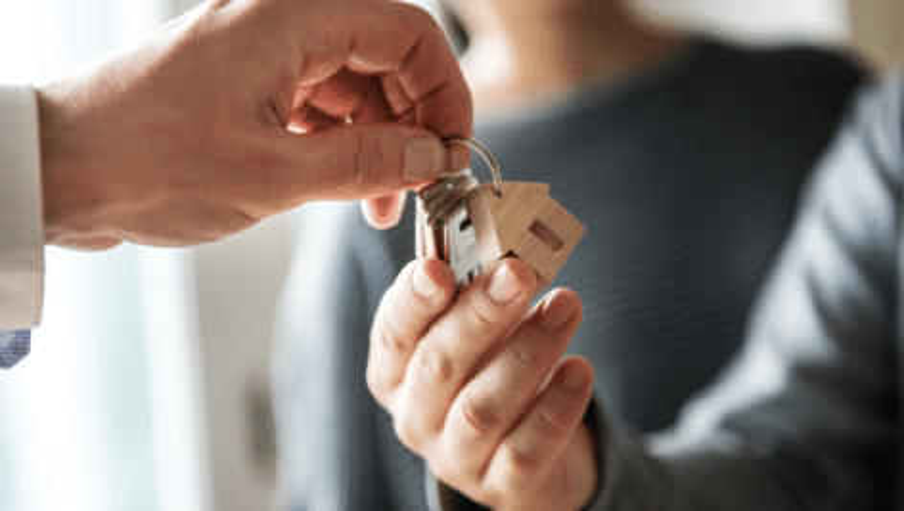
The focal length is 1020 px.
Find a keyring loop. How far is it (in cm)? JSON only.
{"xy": [485, 155], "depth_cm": 37.9}
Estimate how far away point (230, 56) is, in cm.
32.8
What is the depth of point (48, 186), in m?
0.329
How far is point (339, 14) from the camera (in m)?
0.349
